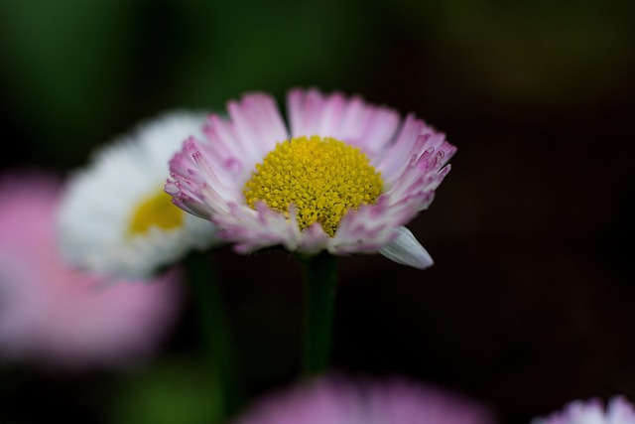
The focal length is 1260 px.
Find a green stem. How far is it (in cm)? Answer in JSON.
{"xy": [318, 311], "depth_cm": 11.5}
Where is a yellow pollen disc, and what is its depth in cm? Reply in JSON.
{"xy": [315, 181], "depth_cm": 11.4}
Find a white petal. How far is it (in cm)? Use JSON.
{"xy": [407, 250], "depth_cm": 10.7}
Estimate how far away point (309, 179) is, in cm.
11.4
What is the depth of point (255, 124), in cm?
12.3
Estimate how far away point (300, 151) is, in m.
0.117
